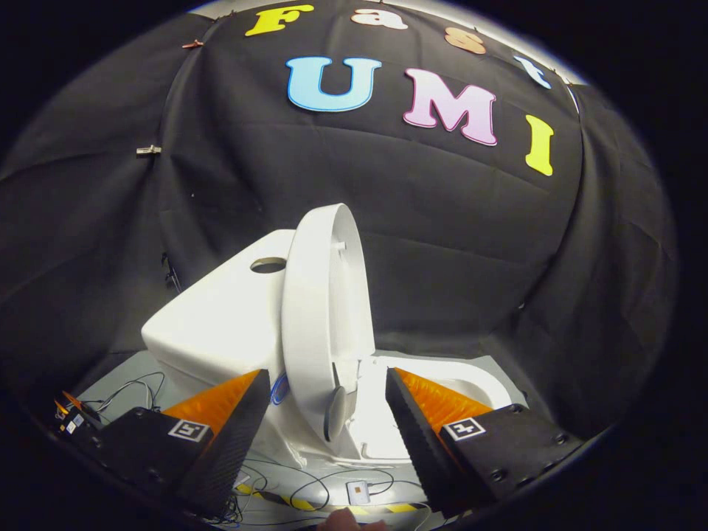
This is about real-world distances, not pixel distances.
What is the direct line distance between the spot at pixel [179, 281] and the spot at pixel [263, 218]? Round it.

60 centimetres.

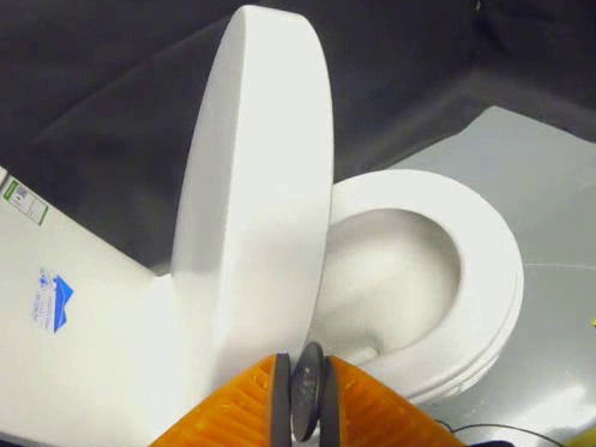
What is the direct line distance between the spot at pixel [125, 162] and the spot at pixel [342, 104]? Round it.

59 centimetres.

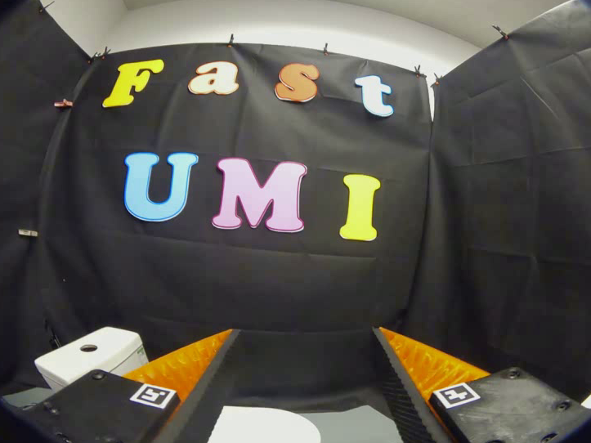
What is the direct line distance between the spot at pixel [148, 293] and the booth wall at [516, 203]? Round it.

149 centimetres.

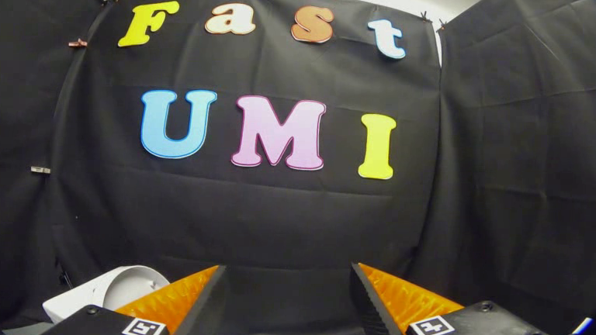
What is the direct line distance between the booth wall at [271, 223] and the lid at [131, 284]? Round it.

61 centimetres.

